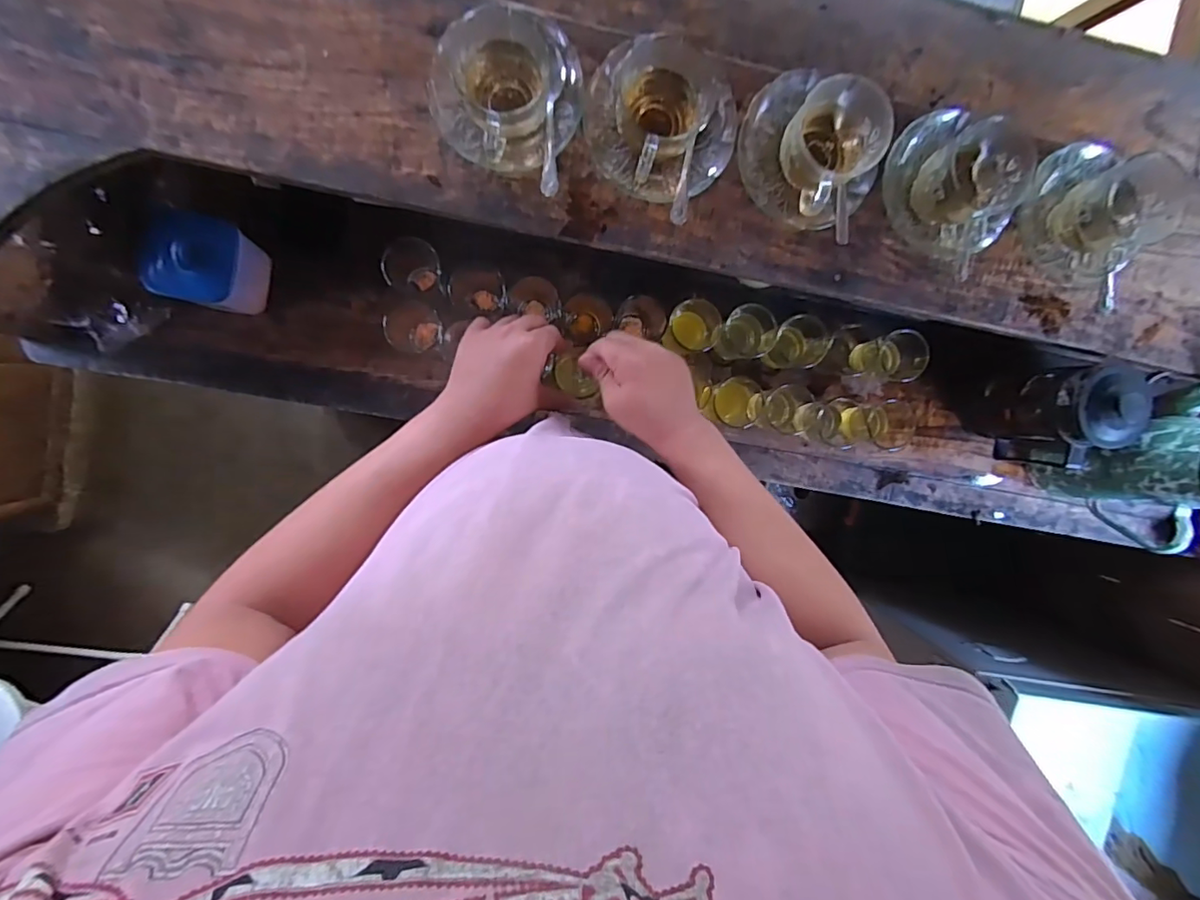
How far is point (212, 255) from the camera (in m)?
0.53
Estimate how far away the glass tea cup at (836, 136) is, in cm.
47.5
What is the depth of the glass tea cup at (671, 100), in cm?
47.5
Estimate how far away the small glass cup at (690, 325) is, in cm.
66.7
